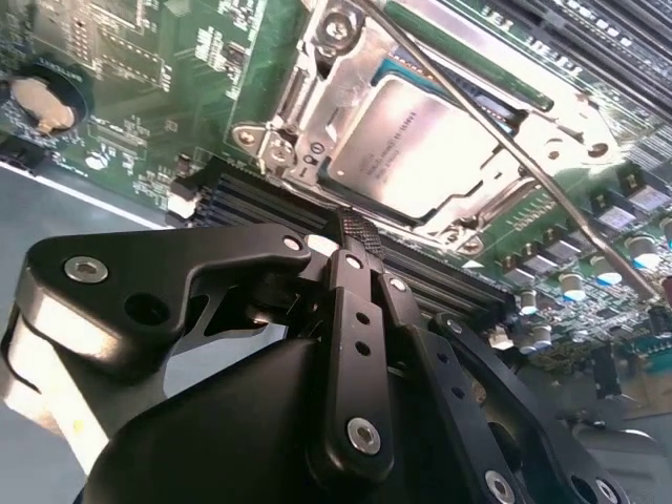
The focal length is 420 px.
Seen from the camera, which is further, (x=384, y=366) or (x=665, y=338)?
(x=665, y=338)

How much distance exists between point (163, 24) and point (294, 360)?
0.101 m

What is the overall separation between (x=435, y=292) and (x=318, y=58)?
0.118 metres

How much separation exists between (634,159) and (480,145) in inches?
1.82

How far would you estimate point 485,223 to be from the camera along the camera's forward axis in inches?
5.78

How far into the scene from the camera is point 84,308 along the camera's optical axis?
0.063 metres

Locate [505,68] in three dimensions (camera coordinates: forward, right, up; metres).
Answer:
(0.106, 0.044, 0.047)

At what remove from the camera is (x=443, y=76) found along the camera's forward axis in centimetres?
10.5

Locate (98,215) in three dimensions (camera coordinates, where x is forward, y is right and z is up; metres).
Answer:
(0.173, -0.099, 0.015)

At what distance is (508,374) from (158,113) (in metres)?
0.137

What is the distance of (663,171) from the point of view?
122 millimetres

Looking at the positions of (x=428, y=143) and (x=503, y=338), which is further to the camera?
(x=503, y=338)

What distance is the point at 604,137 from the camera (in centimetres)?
11.6

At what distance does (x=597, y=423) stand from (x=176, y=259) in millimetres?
218

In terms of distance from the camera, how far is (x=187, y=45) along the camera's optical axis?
11.9cm

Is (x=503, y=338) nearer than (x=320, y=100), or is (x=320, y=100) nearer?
(x=320, y=100)

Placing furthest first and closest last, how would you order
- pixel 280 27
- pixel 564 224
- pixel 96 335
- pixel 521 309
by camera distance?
pixel 521 309 > pixel 564 224 > pixel 280 27 > pixel 96 335

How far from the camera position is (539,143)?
11.6cm

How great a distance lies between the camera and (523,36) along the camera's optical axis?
0.099 m

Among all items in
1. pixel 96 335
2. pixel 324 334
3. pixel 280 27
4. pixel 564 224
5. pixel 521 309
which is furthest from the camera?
pixel 521 309

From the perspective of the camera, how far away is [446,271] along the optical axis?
178mm

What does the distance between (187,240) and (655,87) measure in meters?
0.120

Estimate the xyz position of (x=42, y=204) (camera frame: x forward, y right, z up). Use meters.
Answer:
(0.166, -0.118, 0.019)
